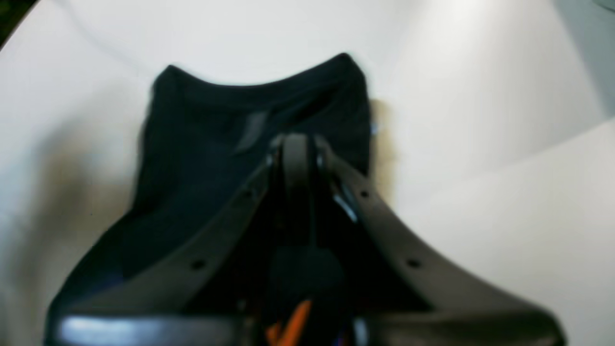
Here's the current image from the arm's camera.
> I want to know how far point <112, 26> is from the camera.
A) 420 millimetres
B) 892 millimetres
A
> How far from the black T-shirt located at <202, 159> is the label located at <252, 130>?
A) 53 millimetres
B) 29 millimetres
A
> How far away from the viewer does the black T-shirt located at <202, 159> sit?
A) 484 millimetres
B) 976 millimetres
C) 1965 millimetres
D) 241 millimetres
D
